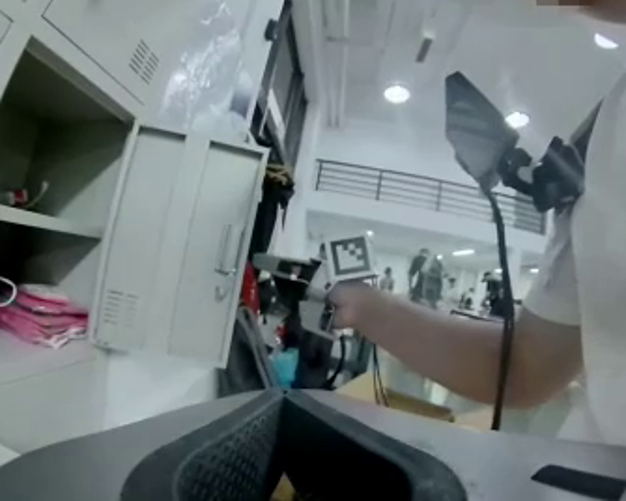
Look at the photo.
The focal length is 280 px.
I want to know how far pixel x=199, y=412 is from the camera. (in cm) Roughly is fine. Use a full sentence.
Answer: The estimated depth of pixel x=199, y=412 from the camera is 8 centimetres.
Along the viewing direction, how far away is pixel x=296, y=60 in cm? Roughly is fine. Use a full sentence.
Answer: From the lens, pixel x=296, y=60 is about 430 centimetres away.
For this image, determine the depth of pixel x=193, y=60. (in cm) Roughly is fine. Use a full sentence.
Answer: Pixel x=193, y=60 is at a depth of 59 centimetres.
Give me the depth of pixel x=412, y=85. (in cm) Roughly is fine. Use a full sentence.
Answer: Pixel x=412, y=85 sits 479 centimetres from the camera.
Determine the additional camera distance of pixel x=412, y=238 over pixel x=283, y=70. (in cm) Roughly is fine. Use a full sentence.
Answer: Along the viewing axis, pixel x=412, y=238 lies beyond pixel x=283, y=70 by 206 centimetres.
Give me the depth of pixel x=94, y=15. (in cm) Roughly is fine. Use a full sentence.
Answer: The camera sees pixel x=94, y=15 at a depth of 27 centimetres.
How far is pixel x=283, y=70 away from pixel x=193, y=60 in cm? Roughly is fine. Use a full sentence.
Answer: The distance of pixel x=283, y=70 from pixel x=193, y=60 is about 402 centimetres.
